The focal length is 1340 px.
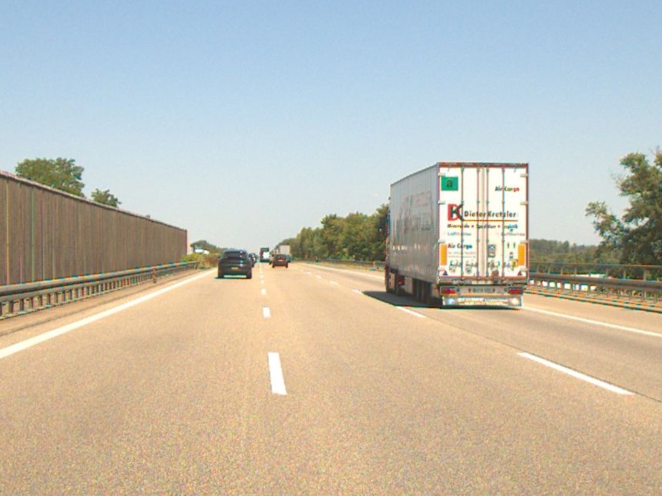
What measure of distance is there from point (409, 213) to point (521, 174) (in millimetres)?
8801

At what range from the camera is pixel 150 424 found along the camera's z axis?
1170 cm

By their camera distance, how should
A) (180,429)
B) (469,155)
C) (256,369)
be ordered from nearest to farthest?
1. (180,429)
2. (256,369)
3. (469,155)

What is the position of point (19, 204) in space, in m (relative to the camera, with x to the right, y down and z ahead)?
(-8.57, -1.14, 36.86)

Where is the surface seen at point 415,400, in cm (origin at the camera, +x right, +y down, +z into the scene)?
(86, 148, 1379)

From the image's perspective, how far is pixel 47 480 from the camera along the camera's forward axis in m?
8.80

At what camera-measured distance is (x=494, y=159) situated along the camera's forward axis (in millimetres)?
36986

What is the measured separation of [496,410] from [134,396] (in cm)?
377

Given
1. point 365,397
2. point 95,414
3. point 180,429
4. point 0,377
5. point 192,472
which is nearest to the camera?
point 192,472

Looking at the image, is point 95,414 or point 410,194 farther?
point 410,194

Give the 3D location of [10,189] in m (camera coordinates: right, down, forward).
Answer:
(-8.49, -1.47, 35.51)

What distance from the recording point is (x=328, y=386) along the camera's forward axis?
15224 mm

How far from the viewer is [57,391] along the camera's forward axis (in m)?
14.5

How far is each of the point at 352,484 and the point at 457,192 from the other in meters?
28.5

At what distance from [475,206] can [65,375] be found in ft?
72.0

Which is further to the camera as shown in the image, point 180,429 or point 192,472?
point 180,429

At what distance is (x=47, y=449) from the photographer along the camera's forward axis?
1028 centimetres

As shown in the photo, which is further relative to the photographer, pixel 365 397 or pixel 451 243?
pixel 451 243

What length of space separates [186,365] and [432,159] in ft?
66.8

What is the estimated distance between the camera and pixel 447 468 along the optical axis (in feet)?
31.0

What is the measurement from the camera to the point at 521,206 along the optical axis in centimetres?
3695

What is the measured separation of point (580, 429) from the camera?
11.6 m

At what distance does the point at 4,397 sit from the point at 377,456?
5448 millimetres
